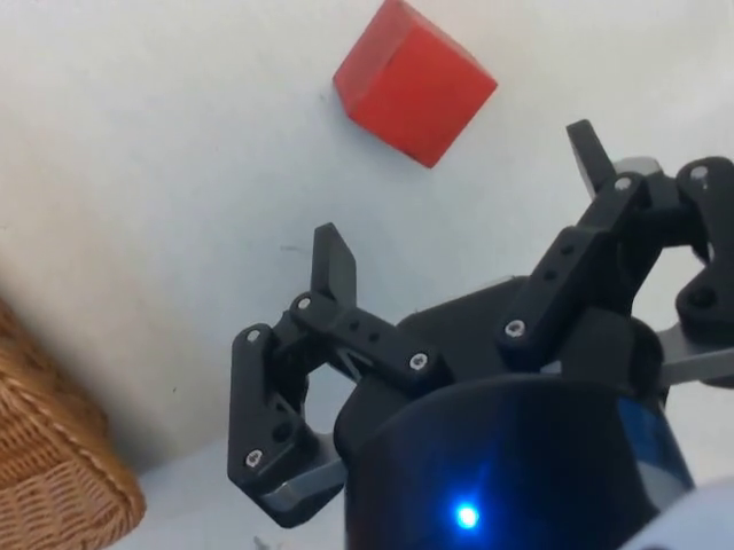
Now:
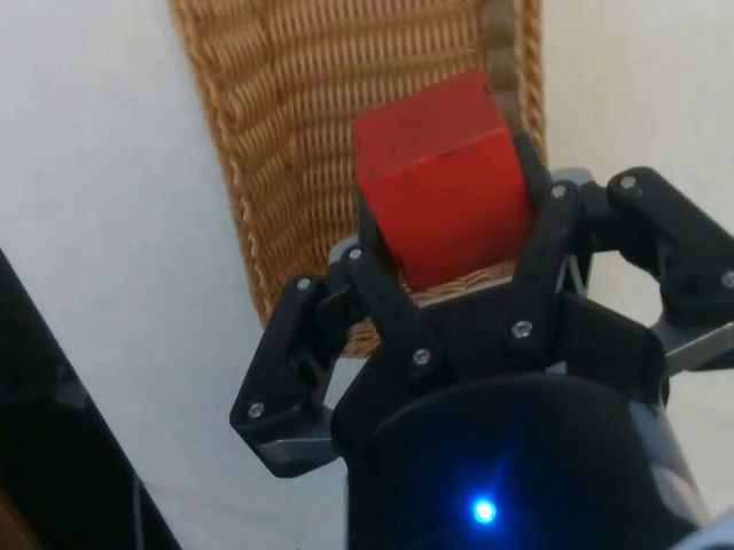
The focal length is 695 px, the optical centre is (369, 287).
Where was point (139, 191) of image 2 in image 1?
out of view
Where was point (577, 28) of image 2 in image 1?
[24, 206]
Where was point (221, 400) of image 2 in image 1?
out of view
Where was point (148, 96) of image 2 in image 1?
out of view
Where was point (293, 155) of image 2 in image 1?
out of view
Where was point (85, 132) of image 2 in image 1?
out of view
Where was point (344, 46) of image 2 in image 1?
out of view
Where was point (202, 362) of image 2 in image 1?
out of view
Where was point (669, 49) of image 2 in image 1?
[137, 195]
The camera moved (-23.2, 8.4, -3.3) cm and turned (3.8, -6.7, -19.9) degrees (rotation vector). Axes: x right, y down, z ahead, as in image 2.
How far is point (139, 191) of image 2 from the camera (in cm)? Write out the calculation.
Match in image 1: out of view, so can't triangulate
Depth by eye ≈ 50.0 cm
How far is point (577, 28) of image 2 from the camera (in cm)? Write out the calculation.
Match in image 1: (24, 206)
Lens distortion: small
Without the rotation = (24, 206) rotated by (-3.8, 6.7, 19.9) degrees = (159, 162)
Shift in x = 159 − 577 = -418 px
Pixels from centre = 159 − 369 = -210 px
Depth = (focal length × move right − pixels from centre × move ahead) ÷ shift = (695 × (-23.2) − (-210) × (-3.3)) ÷ (-418) = (-16124 − 693) ÷ (-418) = -16817 ÷ (-418) = 40.2 cm
